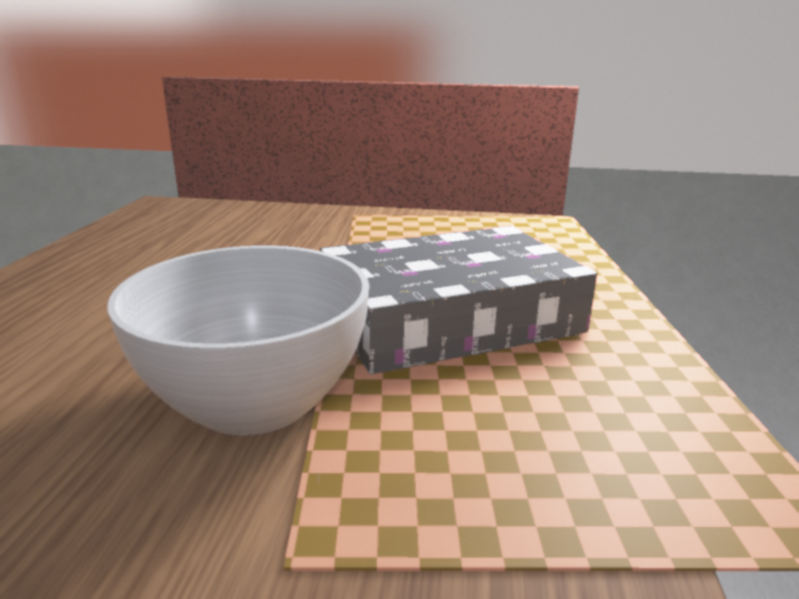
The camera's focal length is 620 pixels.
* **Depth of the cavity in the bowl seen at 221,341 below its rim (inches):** 3.5 inches
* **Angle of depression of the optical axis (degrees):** 24 deg
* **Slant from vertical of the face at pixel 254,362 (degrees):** 6 deg
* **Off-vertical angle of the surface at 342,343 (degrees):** 11 deg
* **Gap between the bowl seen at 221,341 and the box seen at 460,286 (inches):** 0.4 inches
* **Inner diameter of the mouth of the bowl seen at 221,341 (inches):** 6.4 inches
